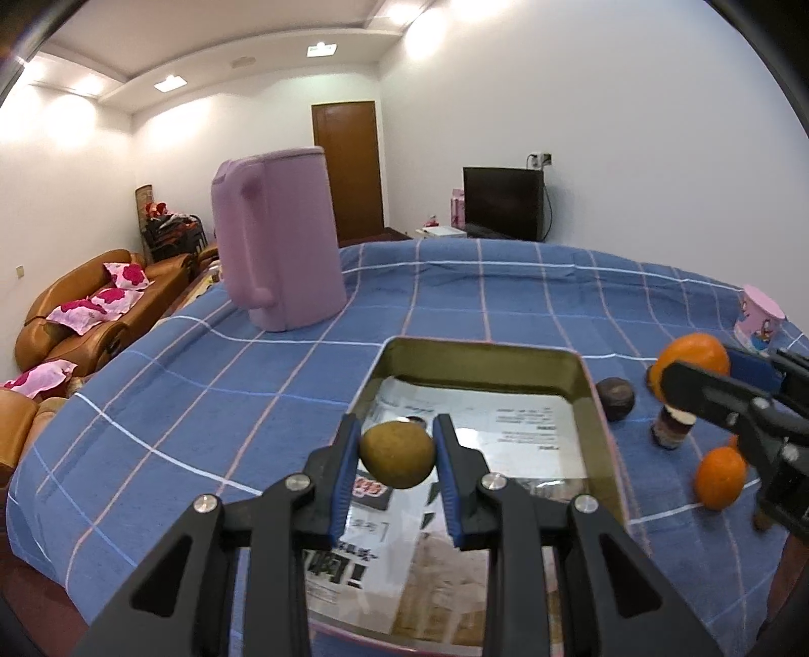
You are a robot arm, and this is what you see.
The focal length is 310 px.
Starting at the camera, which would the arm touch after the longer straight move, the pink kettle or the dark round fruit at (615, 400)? The pink kettle.
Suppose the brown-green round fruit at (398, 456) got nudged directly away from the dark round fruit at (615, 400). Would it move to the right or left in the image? Left.
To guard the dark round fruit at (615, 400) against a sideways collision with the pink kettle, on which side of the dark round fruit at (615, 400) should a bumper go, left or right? Left.
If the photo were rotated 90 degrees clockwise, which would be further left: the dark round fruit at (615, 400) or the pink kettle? The dark round fruit.
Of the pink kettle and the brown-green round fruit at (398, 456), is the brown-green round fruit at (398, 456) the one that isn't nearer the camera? No.
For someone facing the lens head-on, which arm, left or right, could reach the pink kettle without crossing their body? Right.
